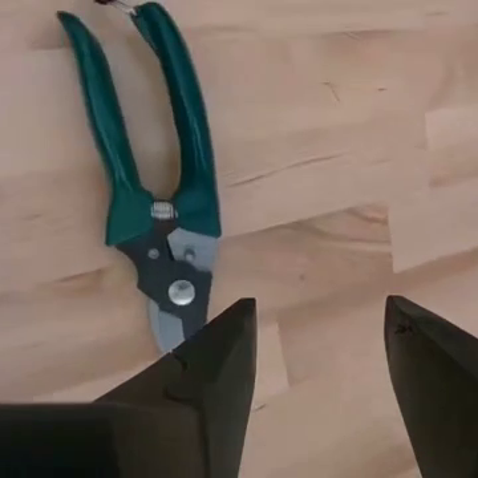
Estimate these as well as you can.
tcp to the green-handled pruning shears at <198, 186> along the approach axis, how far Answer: ~0.084 meters
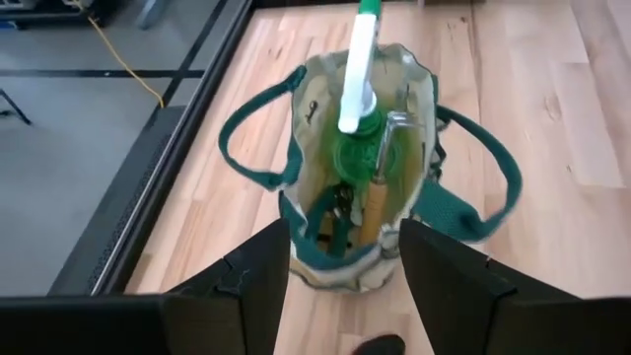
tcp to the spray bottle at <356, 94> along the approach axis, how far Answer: ~0.127 meters
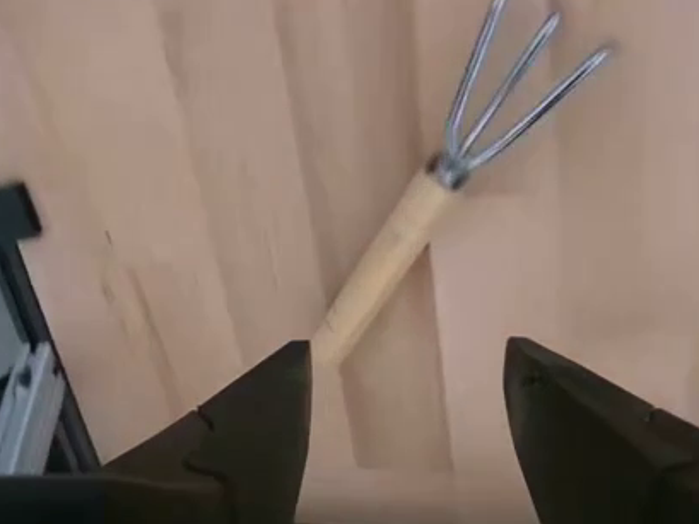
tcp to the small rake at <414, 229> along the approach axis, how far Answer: ~0.091 meters
